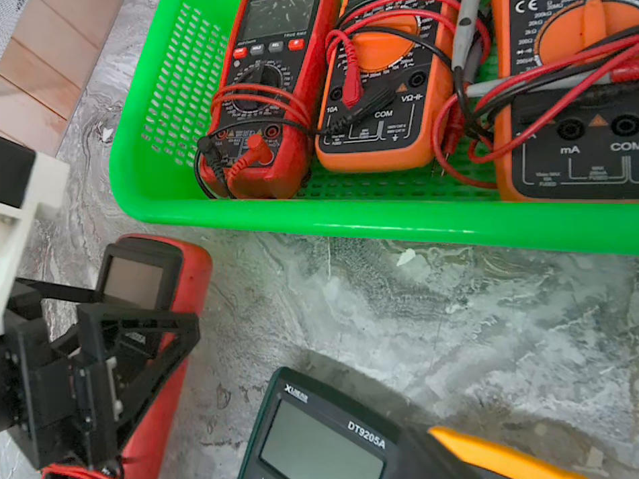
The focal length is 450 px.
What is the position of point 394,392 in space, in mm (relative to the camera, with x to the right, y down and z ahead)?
(38, 82, 293)

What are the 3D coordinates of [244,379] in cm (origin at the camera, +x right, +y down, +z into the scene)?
(-5.6, 9.5, 33.3)

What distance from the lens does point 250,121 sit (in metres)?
0.307

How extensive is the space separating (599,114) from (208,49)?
282 mm

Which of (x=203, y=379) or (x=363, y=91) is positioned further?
(x=203, y=379)

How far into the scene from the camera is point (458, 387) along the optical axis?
0.281 metres

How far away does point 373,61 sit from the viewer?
312 millimetres

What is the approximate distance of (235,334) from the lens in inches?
13.69

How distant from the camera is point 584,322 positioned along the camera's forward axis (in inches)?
10.64

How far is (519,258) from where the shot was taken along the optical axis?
0.953 feet

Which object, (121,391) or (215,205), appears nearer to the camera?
(121,391)

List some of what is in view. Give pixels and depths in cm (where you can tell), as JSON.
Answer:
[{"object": "red multimeter", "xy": [158, 419]}, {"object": "green basket", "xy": [445, 228], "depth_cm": 20.6}]

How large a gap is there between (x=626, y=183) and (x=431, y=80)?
10.2 cm

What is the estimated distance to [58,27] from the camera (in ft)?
1.941

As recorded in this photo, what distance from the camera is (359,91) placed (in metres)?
0.301

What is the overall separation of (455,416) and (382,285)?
3.05 inches

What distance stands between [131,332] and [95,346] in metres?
0.035

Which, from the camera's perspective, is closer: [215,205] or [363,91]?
[215,205]
